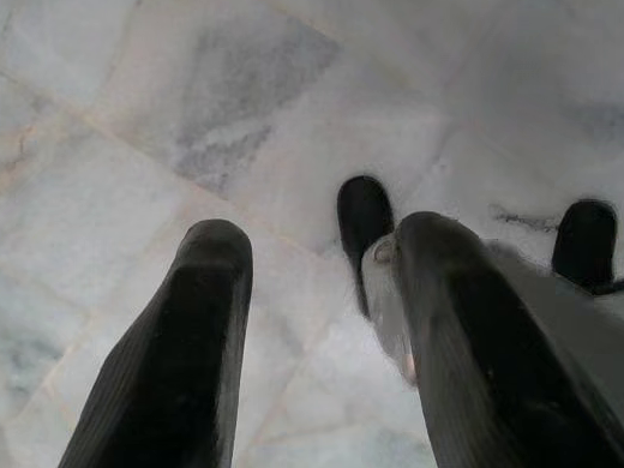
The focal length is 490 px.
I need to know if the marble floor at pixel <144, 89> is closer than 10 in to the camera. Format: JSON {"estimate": false}
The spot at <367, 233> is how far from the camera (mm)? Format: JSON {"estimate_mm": 603}
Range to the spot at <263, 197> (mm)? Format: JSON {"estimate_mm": 633}
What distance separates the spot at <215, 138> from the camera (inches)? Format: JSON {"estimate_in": 24.5}
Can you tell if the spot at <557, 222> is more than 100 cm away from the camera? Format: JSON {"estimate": false}
